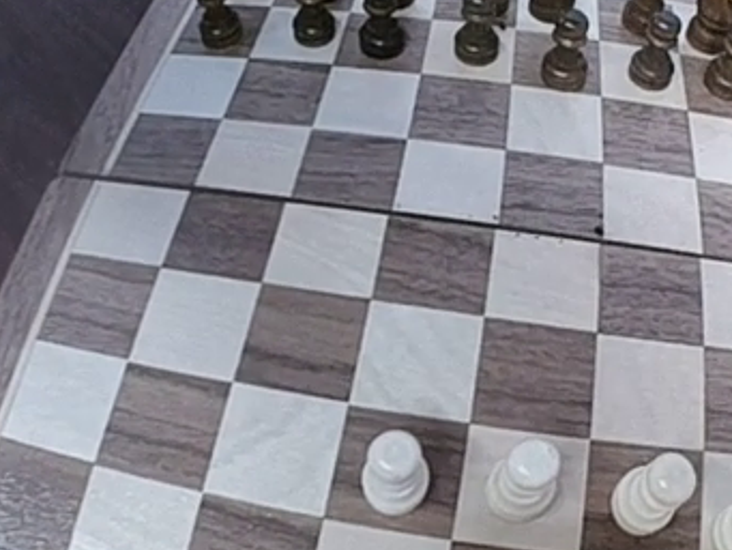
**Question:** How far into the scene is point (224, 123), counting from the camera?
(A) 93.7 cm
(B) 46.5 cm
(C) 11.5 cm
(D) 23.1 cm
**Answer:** (D) 23.1 cm

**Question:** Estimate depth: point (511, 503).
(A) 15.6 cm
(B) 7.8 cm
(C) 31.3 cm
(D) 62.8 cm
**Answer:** (A) 15.6 cm

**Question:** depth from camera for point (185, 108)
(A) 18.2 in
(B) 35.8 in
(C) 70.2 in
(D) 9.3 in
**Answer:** (D) 9.3 in

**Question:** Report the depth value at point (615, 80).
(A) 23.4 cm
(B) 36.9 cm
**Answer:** (A) 23.4 cm

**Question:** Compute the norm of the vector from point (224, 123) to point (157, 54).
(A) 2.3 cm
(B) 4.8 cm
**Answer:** (B) 4.8 cm

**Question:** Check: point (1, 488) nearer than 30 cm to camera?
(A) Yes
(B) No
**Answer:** (A) Yes

